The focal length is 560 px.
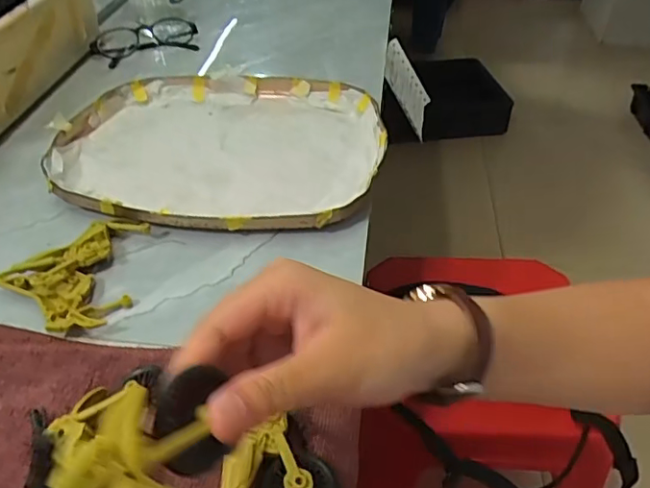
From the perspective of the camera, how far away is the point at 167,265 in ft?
1.394

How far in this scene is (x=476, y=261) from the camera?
33.85 inches

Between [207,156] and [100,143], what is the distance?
0.106 m

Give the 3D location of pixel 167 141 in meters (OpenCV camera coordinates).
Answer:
(-0.149, -0.097, 0.532)

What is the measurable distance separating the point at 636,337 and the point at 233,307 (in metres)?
0.229

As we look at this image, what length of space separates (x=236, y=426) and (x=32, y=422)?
181mm

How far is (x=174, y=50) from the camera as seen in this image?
70.0 cm

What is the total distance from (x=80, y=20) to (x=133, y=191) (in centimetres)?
28.8

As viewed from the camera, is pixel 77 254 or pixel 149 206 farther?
pixel 149 206

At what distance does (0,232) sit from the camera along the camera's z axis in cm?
44.6

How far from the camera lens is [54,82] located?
0.619 metres

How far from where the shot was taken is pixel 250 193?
0.479 metres

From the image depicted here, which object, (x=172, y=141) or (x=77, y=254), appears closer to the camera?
(x=77, y=254)

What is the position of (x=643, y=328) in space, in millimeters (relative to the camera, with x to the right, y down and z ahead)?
(179, 47, 316)

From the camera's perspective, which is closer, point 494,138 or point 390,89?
point 390,89

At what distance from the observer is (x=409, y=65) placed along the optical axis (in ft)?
2.472

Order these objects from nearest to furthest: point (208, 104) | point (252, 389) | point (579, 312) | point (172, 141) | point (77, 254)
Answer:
point (252, 389), point (579, 312), point (77, 254), point (172, 141), point (208, 104)

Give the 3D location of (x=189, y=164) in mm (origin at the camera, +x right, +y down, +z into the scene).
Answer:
(-121, -71, 505)

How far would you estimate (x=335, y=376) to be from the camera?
0.215m

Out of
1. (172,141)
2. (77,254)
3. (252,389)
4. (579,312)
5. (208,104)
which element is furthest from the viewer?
(208,104)

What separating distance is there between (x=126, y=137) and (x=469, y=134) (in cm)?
164.3

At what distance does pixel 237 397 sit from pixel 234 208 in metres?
0.293

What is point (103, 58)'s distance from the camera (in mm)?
662
